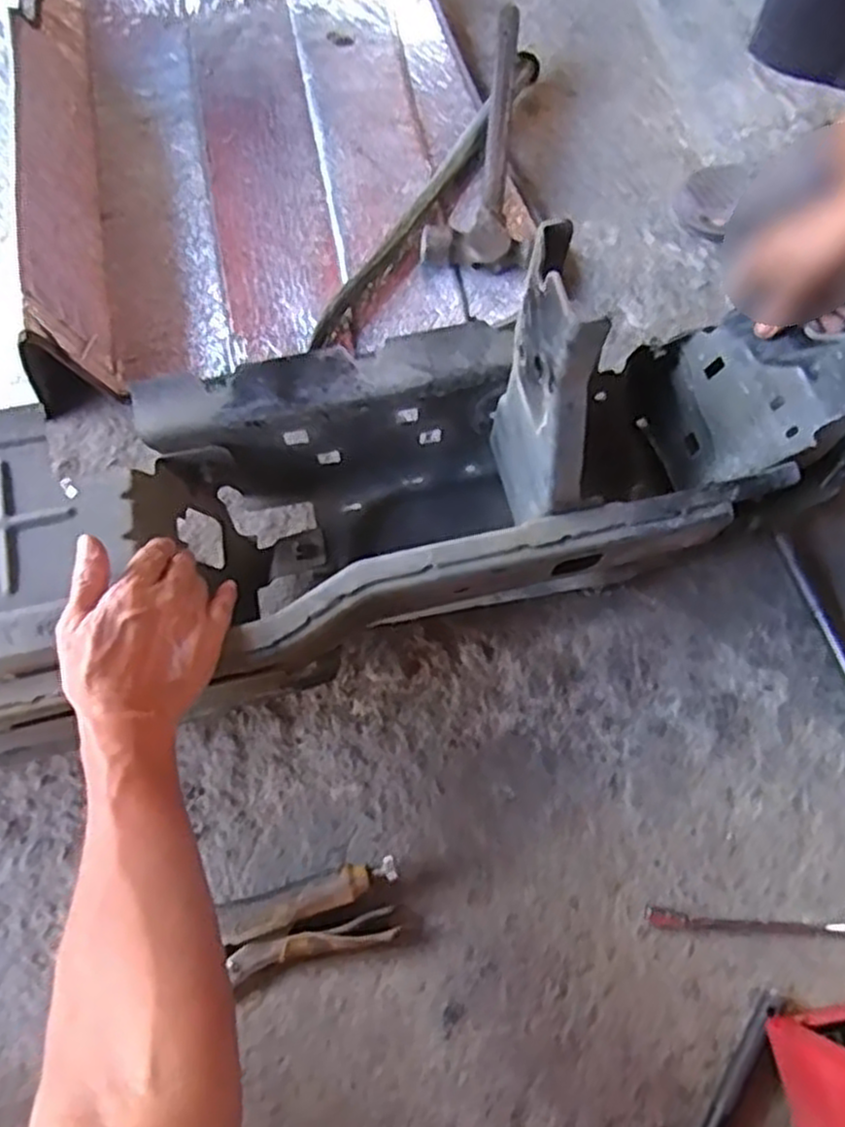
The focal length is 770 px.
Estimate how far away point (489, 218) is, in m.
0.842
